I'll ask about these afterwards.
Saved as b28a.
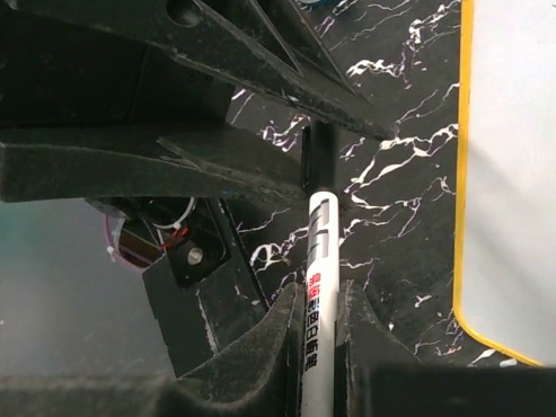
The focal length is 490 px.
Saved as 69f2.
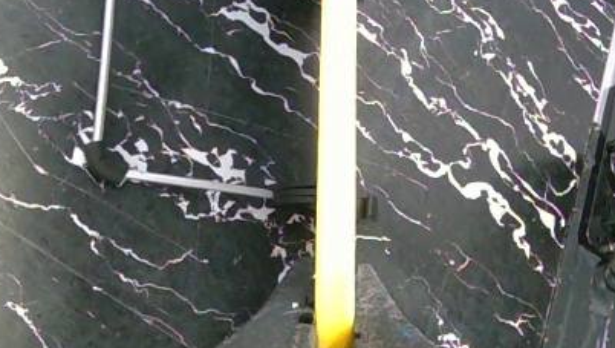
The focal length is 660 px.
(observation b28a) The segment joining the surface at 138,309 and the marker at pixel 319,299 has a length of 471 mm.
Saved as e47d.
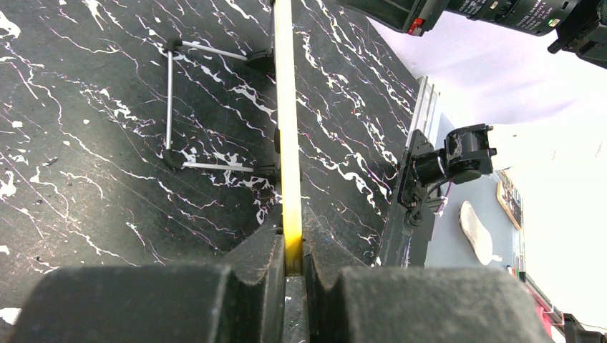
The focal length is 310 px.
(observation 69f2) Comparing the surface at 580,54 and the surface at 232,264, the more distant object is the surface at 580,54.
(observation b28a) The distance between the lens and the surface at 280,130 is 556 mm.
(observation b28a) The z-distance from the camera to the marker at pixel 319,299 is 138 mm.
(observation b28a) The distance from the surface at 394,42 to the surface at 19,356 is 589 mm.
